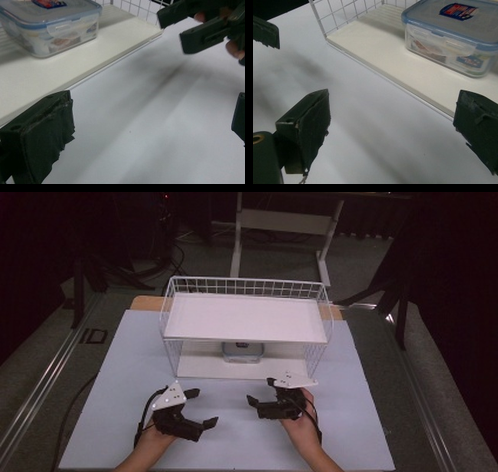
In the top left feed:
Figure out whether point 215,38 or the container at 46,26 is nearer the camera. Point 215,38 is the nearer one.
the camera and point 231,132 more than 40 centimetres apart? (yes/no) No
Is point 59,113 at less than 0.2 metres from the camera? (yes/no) Yes
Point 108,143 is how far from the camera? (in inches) It's 6.7 inches away.
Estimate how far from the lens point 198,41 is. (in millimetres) 146 millimetres.
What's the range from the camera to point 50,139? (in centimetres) I'd estimate 7.4 centimetres.
